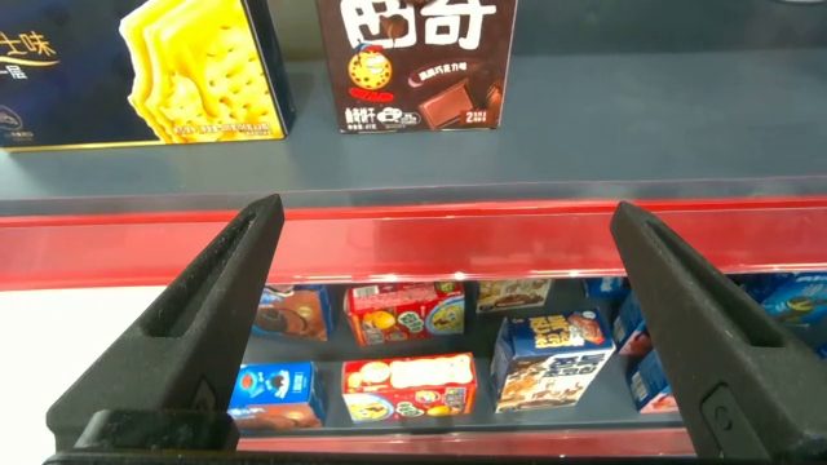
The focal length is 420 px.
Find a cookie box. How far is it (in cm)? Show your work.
Location: (414, 58)
Endpoints: (328, 67), (508, 67)
Size in the image = 508 - 328 = 180 px
Physical size ≈ 8.8 cm
Depth = focal length × physical size / size in the image = 420 × 8.8 / 180 = 20.5 cm
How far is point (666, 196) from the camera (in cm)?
21.4
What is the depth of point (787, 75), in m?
0.273
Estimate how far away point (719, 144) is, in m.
0.227
